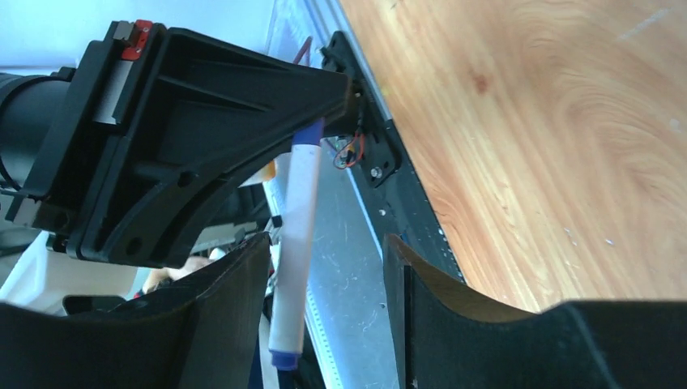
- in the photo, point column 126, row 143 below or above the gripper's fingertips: above
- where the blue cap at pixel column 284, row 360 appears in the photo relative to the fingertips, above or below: below
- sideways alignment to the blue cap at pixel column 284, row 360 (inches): left 0.6
